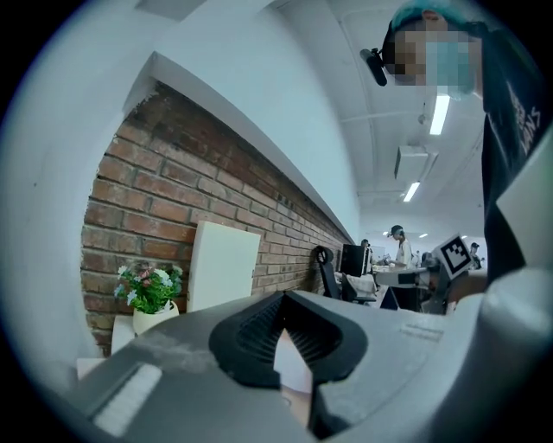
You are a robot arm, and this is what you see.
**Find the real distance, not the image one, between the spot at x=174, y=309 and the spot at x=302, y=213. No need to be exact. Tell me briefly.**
Estimated: 0.90 m.

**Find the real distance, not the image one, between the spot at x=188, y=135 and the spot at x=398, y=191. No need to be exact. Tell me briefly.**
Estimated: 4.13 m.

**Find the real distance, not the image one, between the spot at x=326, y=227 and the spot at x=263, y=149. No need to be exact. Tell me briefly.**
Estimated: 1.16 m.

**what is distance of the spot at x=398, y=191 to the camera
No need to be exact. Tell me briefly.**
The spot at x=398, y=191 sits about 2.64 m away.

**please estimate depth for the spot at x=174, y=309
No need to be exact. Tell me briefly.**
0.24 m or so.

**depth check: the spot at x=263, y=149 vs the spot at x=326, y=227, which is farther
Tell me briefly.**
The spot at x=326, y=227, by depth.

